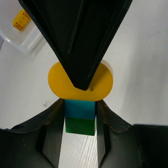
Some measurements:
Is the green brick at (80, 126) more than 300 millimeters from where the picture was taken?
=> No.
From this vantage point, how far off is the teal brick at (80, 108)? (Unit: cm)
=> Around 13.5 centimeters.
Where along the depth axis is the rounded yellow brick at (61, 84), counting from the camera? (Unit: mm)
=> Roughly 129 millimeters from the viewpoint.
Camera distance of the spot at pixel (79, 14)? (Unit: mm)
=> Approximately 79 millimeters.
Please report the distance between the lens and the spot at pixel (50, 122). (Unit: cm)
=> Around 8.5 centimeters.
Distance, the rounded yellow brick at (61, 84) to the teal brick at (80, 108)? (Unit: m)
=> Around 0.030 meters, point to point.
